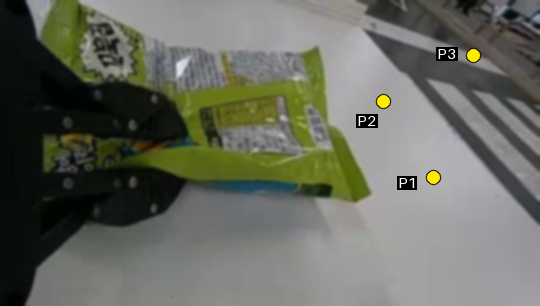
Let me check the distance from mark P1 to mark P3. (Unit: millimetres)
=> 6054mm.
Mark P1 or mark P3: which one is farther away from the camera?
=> Mark P3.
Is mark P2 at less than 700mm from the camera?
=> Yes.
